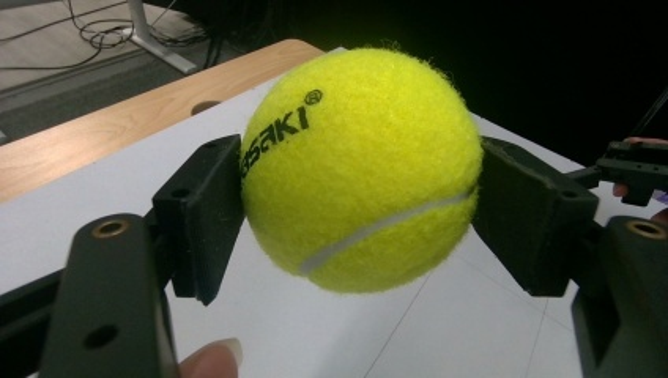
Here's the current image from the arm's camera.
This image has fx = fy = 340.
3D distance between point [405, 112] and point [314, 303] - 21.8 centimetres
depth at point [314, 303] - 25.7 centimetres
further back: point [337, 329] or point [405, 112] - point [337, 329]
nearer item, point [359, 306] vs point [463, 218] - point [463, 218]
